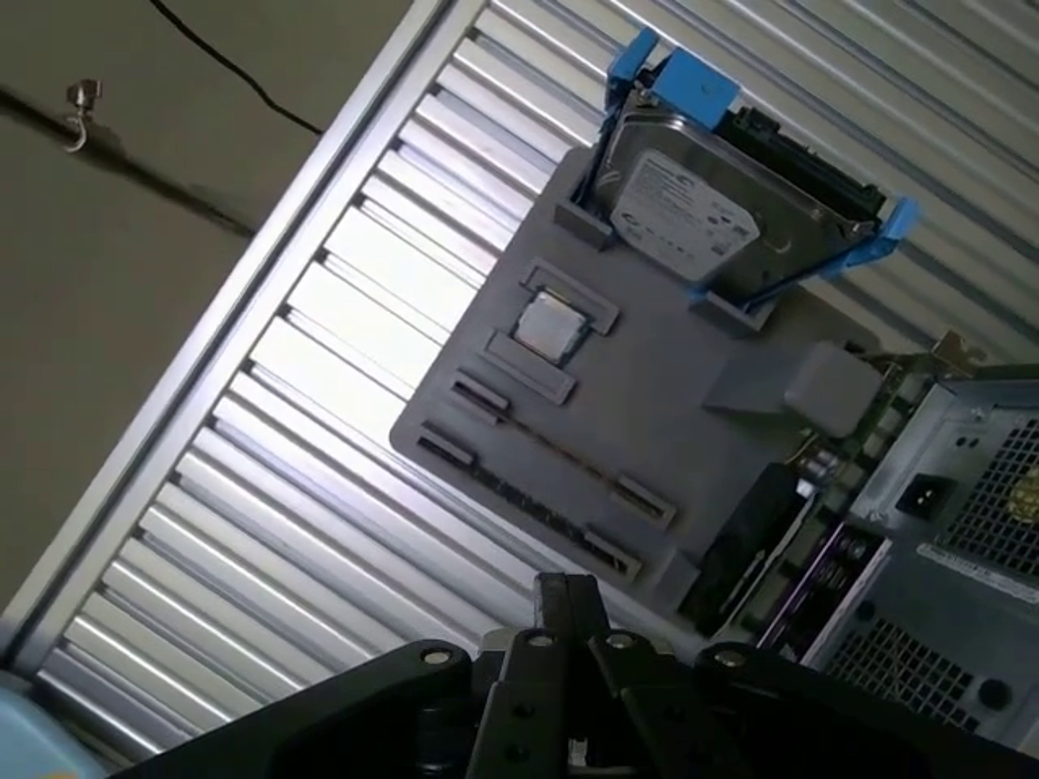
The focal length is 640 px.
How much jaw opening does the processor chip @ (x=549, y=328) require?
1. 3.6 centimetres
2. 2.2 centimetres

1

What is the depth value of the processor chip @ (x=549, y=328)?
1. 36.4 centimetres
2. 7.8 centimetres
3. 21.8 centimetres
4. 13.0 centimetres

1

